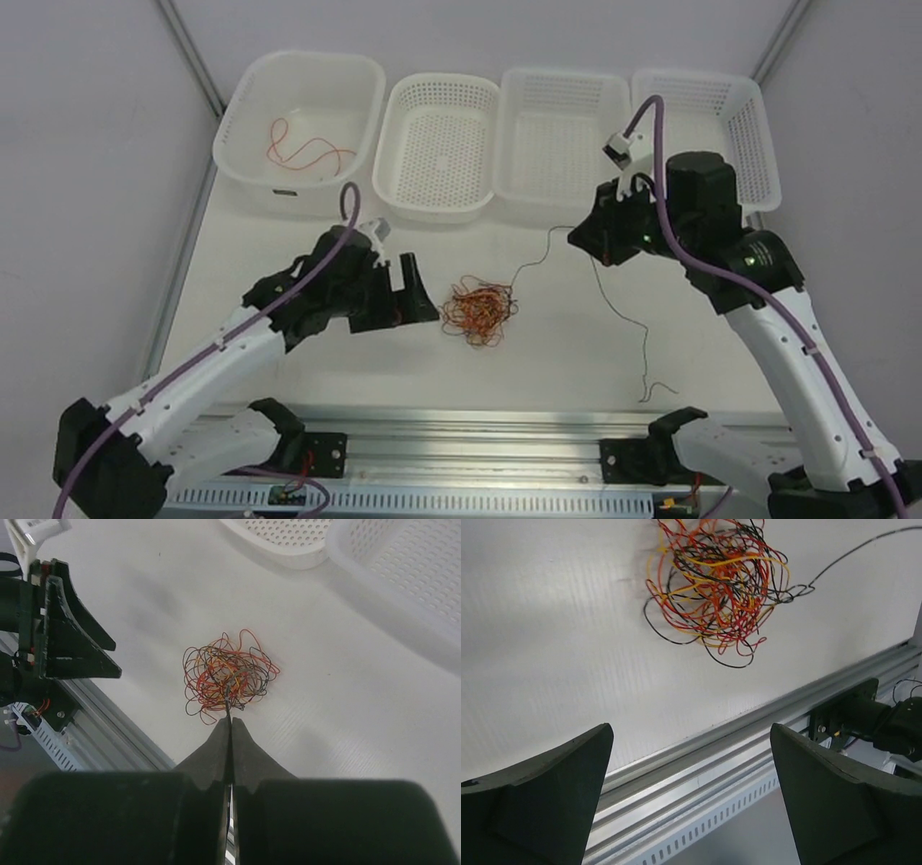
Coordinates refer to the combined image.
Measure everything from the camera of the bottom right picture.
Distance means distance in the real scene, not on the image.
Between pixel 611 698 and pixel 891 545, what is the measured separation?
483mm

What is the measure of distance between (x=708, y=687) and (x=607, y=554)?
0.540ft

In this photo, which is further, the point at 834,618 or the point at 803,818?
the point at 834,618

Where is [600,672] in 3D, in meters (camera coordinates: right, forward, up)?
(-0.073, 0.246, 0.023)

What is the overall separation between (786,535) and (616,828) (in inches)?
14.79

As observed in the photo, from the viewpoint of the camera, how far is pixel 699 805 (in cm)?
37.6

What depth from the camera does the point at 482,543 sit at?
180mm

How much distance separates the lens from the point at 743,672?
1.113ft

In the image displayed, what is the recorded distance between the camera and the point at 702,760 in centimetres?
35.0

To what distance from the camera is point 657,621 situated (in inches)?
10.16

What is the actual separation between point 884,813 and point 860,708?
18.84 inches

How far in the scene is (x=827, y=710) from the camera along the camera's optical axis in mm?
461

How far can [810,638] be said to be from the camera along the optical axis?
0.388 metres

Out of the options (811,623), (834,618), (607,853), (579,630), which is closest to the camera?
(579,630)

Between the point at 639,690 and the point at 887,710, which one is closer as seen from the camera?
the point at 639,690

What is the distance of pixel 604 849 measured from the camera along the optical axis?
0.316 metres

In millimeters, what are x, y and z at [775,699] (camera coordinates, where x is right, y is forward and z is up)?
(128, 392, -1)
